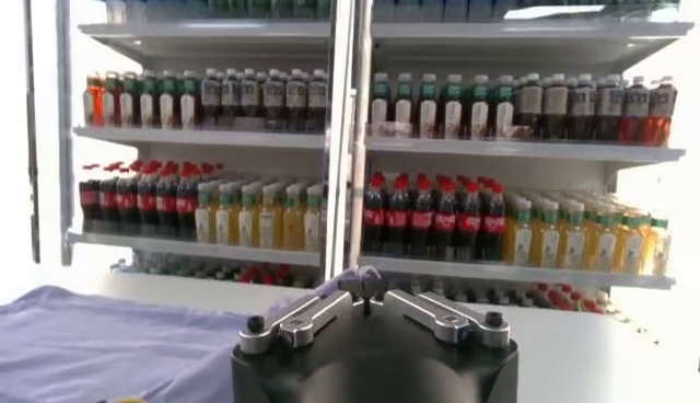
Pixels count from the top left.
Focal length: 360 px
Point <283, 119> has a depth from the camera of 115.5cm.
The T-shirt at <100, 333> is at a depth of 41.5cm.
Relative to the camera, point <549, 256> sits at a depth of 102.2cm.
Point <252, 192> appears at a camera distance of 114.7cm.
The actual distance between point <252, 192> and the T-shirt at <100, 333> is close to 75.7cm.
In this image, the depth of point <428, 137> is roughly 107.7cm.
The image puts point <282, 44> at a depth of 119.0cm.
